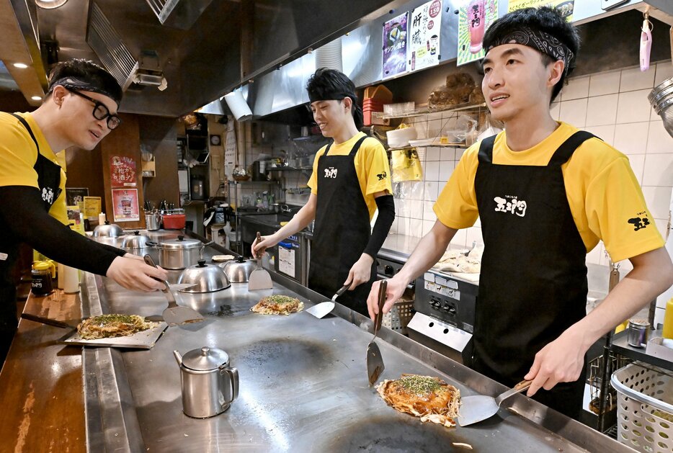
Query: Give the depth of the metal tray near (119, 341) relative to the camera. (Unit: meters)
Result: Somewhere near 1.140 meters.
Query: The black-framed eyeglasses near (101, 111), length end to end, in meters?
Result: About 0.172 meters.
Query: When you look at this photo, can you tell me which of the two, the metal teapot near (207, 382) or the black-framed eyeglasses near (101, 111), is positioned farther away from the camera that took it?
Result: the black-framed eyeglasses
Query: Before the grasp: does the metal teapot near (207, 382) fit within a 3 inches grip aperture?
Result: no
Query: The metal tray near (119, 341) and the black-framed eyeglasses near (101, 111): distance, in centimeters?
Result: Straight line: 65.6 centimeters.
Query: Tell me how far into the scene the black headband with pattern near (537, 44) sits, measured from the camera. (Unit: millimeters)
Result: That's 996 millimeters.
